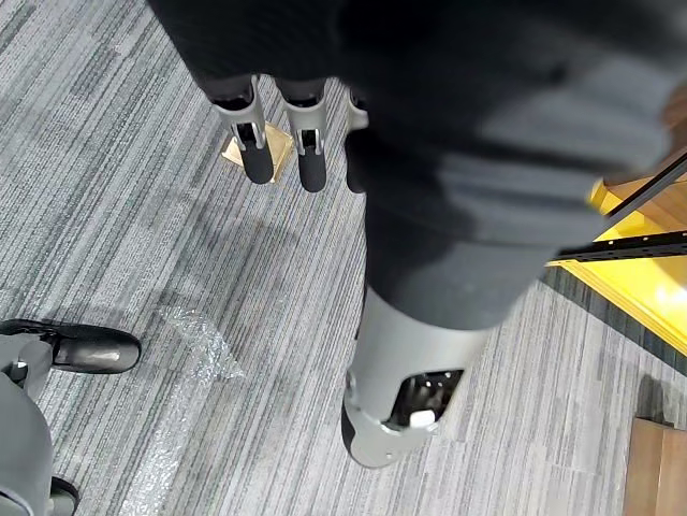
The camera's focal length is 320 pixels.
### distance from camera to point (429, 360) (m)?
roughly 0.081 metres

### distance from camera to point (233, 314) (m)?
roughly 0.627 metres

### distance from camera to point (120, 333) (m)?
roughly 0.561 metres

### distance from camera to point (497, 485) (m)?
roughly 0.780 metres

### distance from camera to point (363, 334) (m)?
roughly 0.088 metres

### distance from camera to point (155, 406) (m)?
roughly 0.559 metres

